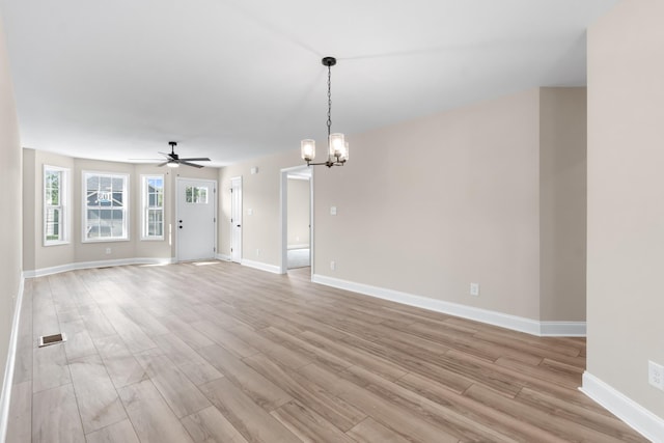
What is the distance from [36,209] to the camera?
233 inches

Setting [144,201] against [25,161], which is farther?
[144,201]

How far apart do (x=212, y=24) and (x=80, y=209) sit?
269 inches

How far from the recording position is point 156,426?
1.77 m

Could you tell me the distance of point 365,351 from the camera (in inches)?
109

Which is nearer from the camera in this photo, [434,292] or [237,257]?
[434,292]

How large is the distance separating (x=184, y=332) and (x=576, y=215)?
4.18 metres

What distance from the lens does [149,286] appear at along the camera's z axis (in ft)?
17.1

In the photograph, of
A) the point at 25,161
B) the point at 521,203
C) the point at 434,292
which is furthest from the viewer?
the point at 25,161

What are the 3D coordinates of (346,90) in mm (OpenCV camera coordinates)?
(147, -1369, 3232)

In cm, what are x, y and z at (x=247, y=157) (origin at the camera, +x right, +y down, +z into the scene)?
(-188, -143, 687)

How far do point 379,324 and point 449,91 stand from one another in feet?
8.65

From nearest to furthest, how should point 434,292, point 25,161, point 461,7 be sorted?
point 461,7 → point 434,292 → point 25,161

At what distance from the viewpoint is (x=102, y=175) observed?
23.5 ft

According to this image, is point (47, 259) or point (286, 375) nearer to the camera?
point (286, 375)

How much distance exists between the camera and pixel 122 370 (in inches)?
95.3

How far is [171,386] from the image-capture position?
220cm

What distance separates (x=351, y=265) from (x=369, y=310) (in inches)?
45.0

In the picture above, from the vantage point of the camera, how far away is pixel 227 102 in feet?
11.6

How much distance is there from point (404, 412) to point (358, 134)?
3.95 meters

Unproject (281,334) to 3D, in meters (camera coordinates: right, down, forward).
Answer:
(-0.52, 1.16, 3.16)

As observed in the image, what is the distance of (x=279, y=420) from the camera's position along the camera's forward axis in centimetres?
183

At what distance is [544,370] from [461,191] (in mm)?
2002
